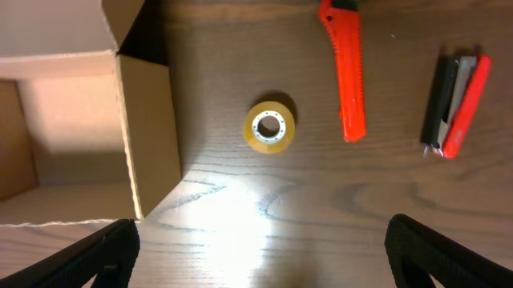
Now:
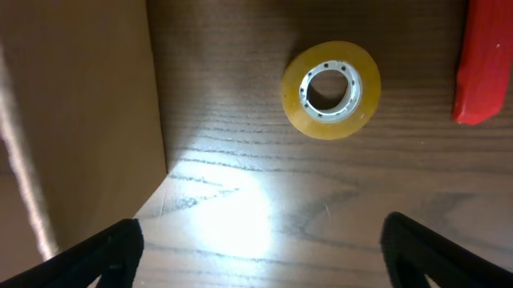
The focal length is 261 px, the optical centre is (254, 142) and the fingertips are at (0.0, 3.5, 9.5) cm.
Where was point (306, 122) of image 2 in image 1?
[258, 144]
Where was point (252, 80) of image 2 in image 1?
[229, 122]
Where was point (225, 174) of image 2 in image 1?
[216, 178]
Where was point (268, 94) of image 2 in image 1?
[238, 129]
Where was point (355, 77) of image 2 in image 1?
[282, 119]
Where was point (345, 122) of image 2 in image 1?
[279, 143]
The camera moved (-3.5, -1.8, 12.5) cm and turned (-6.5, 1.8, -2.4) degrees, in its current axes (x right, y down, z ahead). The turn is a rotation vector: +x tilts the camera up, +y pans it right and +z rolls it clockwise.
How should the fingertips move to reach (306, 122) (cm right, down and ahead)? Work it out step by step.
Same point in image 1: (258, 144)
Lens distortion: small
With the camera's turn undone = (258, 144) rotated by (6.5, -1.8, 2.4) degrees = (250, 114)
Disparity in x = 250 - 306 = -56 px
Pixels from centre = 250 - 254 = -4 px
Depth = (focal length * move right - pixels from centre * move ahead) / disparity = (261 * (-3.5) - (-4) * 12.5) / (-56) = (-913.5 - (-50)) / (-56) = -863.5 / (-56) = 15.4 cm
Right of the camera = (x - centre x) * depth / focal length = (306 - 254) * 15.4 / 261 = 3.1 cm
Down from the camera = (y - centre y) * depth / focal length = (122 - 142) * 15.4 / 261 = -1.2 cm
From the fingertips = (right, down, depth) - fingertips = (3.1, -1.2, 15.4) - (0.0, 3.5, 9.5) = (3.1, -4.7, 5.9) cm
Would the fingertips close on that exact spot? no
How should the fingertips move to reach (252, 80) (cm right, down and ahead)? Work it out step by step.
Same point in image 1: (229, 122)
Lens distortion: small
With the camera's turn undone = (229, 122) rotated by (6.5, -1.8, 2.4) degrees = (222, 90)
Disparity in x = 222 - 252 = -30 px
Pixels from centre = 222 - 254 = -32 px
Depth = (focal length * move right - pixels from centre * move ahead) / disparity = (261 * (-3.5) - (-32) * 12.5) / (-30) = (-913.5 - (-400)) / (-30) = -513.5 / (-30) = 17.1 cm
Right of the camera = (x - centre x) * depth / focal length = (252 - 254) * 17.1 / 261 = -0.1 cm
Down from the camera = (y - centre y) * depth / focal length = (80 - 142) * 17.1 / 261 = -4.1 cm
From the fingertips = (right, down, depth) - fingertips = (-0.1, -4.1, 17.1) - (0.0, 3.5, 9.5) = (-0.1, -7.6, 7.6) cm
Would the fingertips close on that exact spot? no
